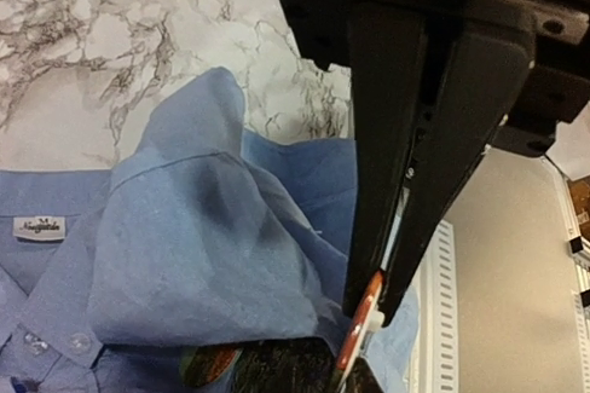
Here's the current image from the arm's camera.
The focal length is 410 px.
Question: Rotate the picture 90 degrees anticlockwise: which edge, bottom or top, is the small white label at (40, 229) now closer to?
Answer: bottom

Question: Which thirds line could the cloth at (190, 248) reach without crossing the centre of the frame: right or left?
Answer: left

